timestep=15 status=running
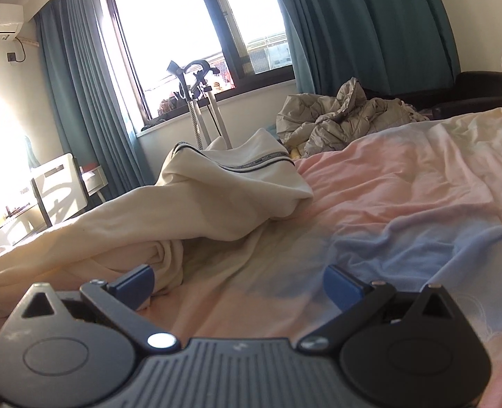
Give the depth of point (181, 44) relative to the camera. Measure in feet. 5.3
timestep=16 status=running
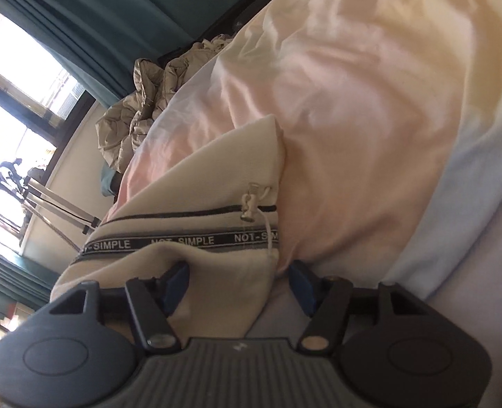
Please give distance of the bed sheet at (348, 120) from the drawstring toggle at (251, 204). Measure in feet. 0.3
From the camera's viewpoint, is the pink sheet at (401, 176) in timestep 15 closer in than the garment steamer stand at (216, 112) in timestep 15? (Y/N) Y.
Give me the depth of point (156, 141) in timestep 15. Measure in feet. 5.7
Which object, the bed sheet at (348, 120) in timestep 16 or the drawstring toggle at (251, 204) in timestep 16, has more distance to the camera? bed sheet
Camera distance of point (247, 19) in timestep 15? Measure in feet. 4.8
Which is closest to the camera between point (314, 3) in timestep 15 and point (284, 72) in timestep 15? point (314, 3) in timestep 15
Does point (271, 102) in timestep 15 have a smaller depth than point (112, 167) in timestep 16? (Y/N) N.
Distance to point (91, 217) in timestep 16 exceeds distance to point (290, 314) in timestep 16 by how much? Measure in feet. 3.0
